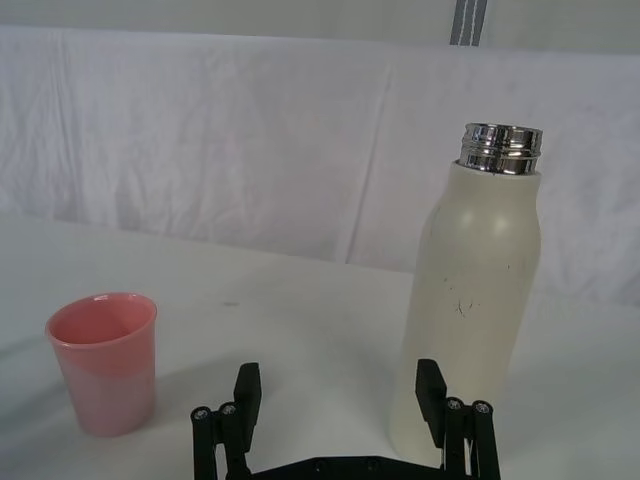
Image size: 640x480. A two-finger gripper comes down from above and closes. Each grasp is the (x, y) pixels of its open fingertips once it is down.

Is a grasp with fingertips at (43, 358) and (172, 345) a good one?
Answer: Yes

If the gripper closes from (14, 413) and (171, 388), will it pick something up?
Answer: No

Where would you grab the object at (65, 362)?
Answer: [[33, 370], [174, 336]]

